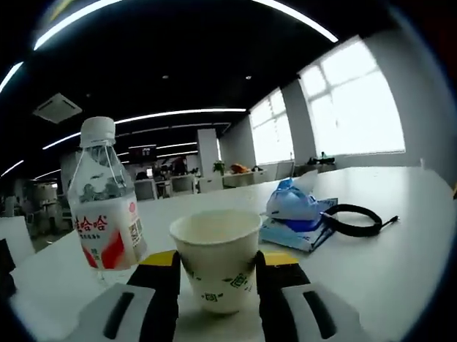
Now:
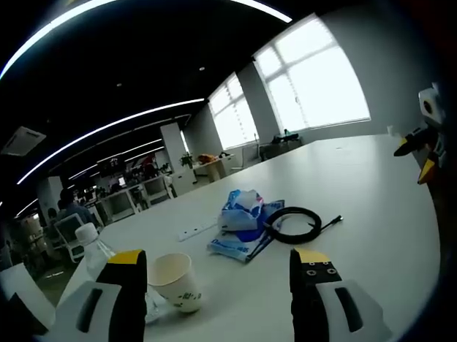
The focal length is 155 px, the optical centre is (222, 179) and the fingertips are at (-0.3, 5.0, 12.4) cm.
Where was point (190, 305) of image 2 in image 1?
[227, 304]
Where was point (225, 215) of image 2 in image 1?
[279, 197]
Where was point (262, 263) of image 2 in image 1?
[326, 256]
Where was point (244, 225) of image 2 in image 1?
[300, 213]
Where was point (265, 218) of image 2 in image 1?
[323, 211]
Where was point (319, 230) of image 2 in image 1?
[380, 227]
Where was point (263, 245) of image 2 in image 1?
[325, 236]
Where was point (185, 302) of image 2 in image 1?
[226, 294]
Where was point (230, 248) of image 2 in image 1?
[287, 235]
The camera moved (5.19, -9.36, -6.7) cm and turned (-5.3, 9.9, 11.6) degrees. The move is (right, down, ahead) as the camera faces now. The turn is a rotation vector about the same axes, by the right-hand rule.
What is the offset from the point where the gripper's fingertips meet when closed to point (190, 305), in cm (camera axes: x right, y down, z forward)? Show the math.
Match in image 1: (227, 304)
Lens distortion: too large to triangulate
Depth by eye ≈ 16.5 cm
Right of the camera ≈ -4.6 cm
Down from the camera ≈ 18.2 cm
From the fingertips = (right, down, depth) - fingertips = (-4.6, 18.2, 16.5) - (-0.3, 5.0, 12.4) = (-4.3, 13.2, 4.1) cm
Would closing now pinch that exact spot? no
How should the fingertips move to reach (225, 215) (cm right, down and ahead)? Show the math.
Match in image 1: (279, 197)
Lens distortion: small
With the camera's turn undone = (279, 197) rotated by (5.3, -9.9, -11.6) degrees = (251, 174)
Disparity in y = 174 - 215 = -41 px
Pixels from centre = 174 - 179 = -5 px
Depth = (focal length * move down - pixels from centre * move ahead) / disparity = (155 * (-9.36) - (-5) * (-6.7)) / (-41) = (-1450.8 - 33.5) / (-41) = -1484.3 / (-41) = 36.2 cm
Right of the camera = (x - centre x) * depth / focal length = (225 - 222) * 36.2 / 155 = 0.7 cm
Down from the camera = (y - centre y) * depth / focal length = (215 - 179) * 36.2 / 155 = 8.4 cm
From the fingertips = (right, down, depth) - fingertips = (0.7, 8.4, 36.2) - (-0.3, 5.0, 12.4) = (1.0, 3.4, 23.8) cm
Would closing now pinch that exact spot? no
